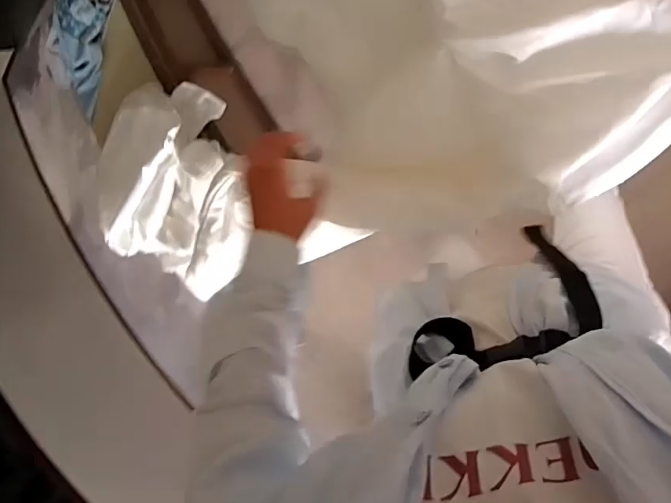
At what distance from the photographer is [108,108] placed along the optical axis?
1212 mm

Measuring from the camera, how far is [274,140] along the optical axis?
0.569 metres

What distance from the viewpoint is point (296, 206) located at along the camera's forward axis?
52.1 cm

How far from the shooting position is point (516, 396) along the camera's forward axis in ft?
0.931

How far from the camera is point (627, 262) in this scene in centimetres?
56.6

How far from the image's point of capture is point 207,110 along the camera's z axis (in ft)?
3.747

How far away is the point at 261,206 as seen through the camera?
0.520m

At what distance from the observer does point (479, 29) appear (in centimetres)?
47.6
